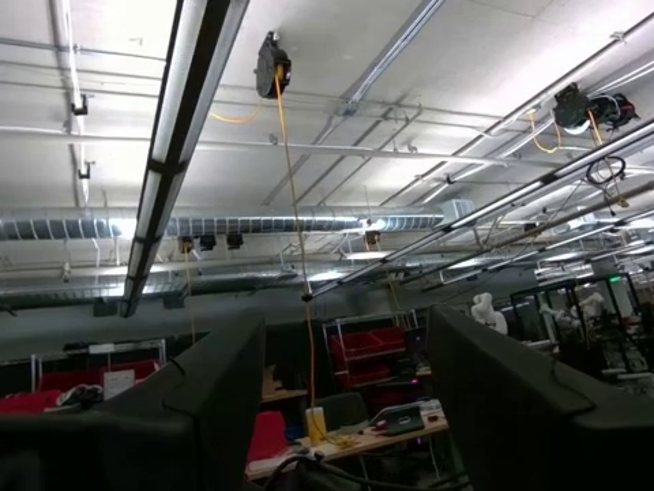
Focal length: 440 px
Which one is farther, camera-wise: the surface at (259, 383) or the surface at (459, 210)?
The surface at (459, 210) is further away.
Which one is farther, camera-wise: the surface at (270, 274) or the surface at (387, 41)?
The surface at (270, 274) is further away.
Which one is farther, camera-wise: the surface at (312, 306) or the surface at (63, 173)?
The surface at (312, 306) is further away.
